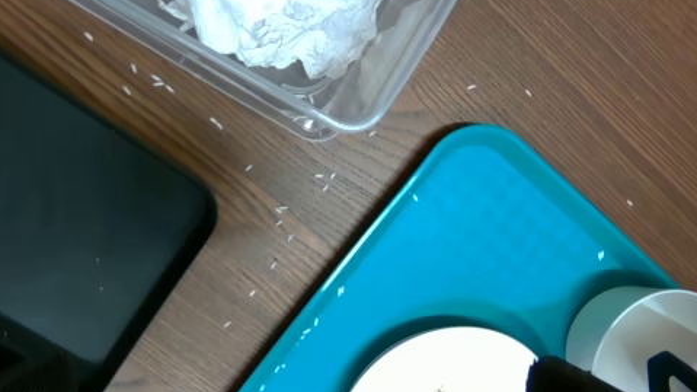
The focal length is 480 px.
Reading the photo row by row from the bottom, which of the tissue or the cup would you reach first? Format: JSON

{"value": "the cup"}

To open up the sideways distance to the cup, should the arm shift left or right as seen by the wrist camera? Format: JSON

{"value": "left"}

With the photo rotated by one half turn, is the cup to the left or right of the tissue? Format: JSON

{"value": "left"}

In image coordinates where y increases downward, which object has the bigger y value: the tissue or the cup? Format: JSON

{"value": "the cup"}

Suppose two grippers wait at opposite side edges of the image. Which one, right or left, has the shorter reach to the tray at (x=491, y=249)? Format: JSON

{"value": "right"}

